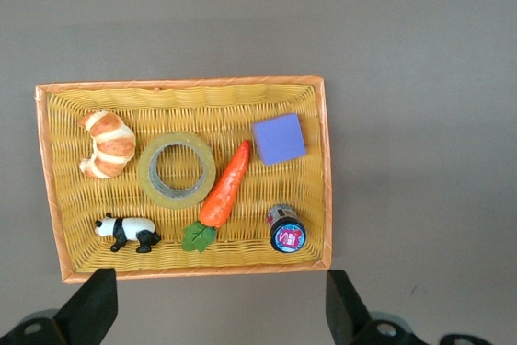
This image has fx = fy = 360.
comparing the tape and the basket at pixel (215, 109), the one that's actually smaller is the tape.
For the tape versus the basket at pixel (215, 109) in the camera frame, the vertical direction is down.
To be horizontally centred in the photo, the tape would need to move right.
